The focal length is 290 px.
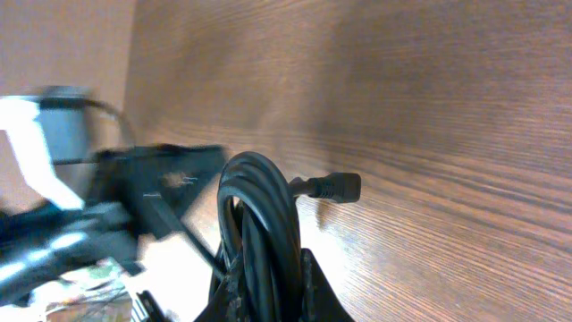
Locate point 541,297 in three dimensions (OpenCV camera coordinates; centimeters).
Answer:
(13.5, 7.2, 15.1)

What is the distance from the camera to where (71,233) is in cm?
20.4

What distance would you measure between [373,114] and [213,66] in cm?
29.1

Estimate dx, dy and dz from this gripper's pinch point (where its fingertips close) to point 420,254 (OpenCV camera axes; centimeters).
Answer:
(9.4, 3.0, 10.3)

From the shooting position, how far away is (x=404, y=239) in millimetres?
207

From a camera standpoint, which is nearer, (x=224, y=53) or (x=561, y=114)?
(x=561, y=114)

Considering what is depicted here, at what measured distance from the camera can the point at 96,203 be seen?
0.207 m

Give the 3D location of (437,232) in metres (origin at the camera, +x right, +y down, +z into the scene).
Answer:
(0.102, 0.048, 0.190)

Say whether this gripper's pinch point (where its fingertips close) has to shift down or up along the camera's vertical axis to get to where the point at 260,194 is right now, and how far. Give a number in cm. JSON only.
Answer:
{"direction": "up", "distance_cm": 2.4}

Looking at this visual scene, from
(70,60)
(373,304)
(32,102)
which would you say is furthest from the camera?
(70,60)

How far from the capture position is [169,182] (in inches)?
9.01

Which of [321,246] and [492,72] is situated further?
[321,246]

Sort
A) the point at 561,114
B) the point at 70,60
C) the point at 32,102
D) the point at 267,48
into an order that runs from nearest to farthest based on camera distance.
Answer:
the point at 561,114
the point at 32,102
the point at 267,48
the point at 70,60

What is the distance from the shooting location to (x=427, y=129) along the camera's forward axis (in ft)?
0.654

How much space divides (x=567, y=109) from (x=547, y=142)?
1.8 cm

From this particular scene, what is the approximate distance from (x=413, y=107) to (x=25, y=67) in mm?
852

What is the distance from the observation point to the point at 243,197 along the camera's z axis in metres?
0.093

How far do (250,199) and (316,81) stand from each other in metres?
0.212

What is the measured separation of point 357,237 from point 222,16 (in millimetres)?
369

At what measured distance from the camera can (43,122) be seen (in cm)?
17.4

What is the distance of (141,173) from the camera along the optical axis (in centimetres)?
21.9

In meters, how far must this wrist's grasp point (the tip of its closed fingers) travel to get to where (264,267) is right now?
0.021

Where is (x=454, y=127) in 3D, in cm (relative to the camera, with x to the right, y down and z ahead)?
(11.1, -2.1, 18.7)

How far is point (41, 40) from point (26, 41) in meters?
0.028

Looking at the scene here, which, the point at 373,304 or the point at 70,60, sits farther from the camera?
the point at 70,60

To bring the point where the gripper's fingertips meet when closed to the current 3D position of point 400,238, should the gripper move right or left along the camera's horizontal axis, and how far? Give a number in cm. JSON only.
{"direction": "right", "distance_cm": 8.5}

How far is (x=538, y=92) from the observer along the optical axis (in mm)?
157
